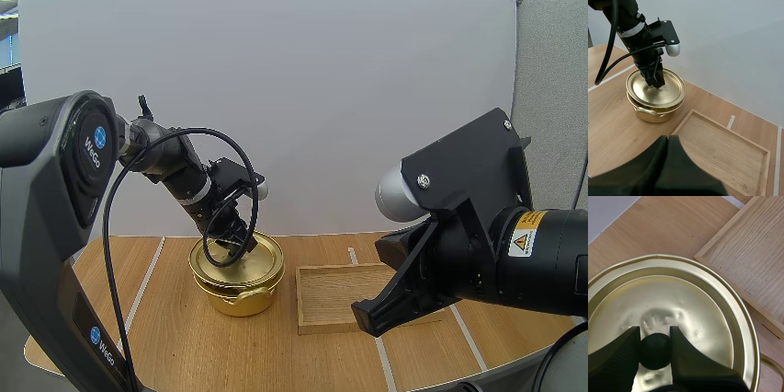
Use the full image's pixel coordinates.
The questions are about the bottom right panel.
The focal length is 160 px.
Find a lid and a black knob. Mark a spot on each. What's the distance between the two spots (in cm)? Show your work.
Lid: at (661, 297), depth ≈ 14.9 cm
Black knob: at (656, 351), depth ≈ 11.7 cm
Difference in the image plane ≈ 3.9 cm
Depth difference = 14.9 − 11.7 = 3.2 cm
Total distance = √(difference in the image plane² + depth difference²) = √(3.9² + 3.2²) = 5.0 cm
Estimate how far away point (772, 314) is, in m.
0.21
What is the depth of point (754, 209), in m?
0.24
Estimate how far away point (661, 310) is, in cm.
14.7
